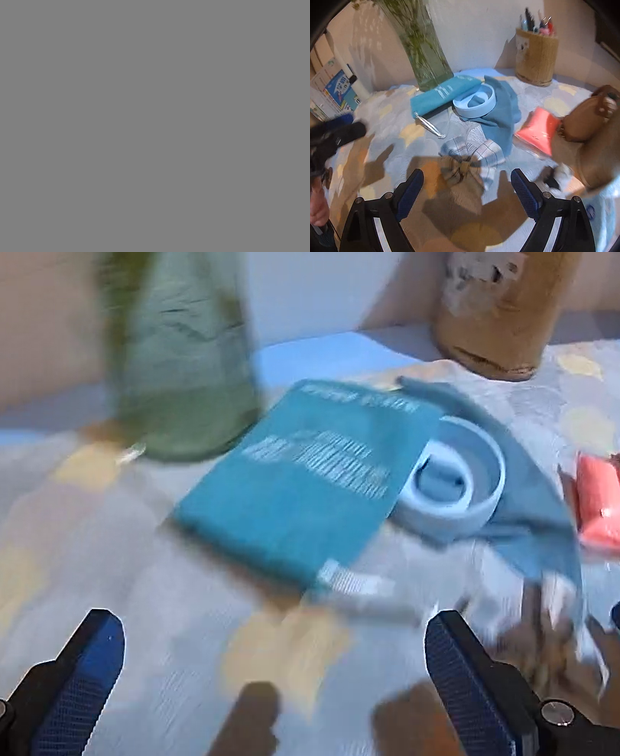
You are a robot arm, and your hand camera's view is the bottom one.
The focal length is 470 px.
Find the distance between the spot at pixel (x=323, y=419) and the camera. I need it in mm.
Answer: Close to 246 mm.
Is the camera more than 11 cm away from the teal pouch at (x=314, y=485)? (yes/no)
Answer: Yes
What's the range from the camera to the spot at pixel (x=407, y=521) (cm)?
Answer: Estimated at 22.9 cm.
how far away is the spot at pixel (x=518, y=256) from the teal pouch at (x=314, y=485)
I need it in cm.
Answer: It comes to 20.1 cm.
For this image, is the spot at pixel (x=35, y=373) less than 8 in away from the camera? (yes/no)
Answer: No
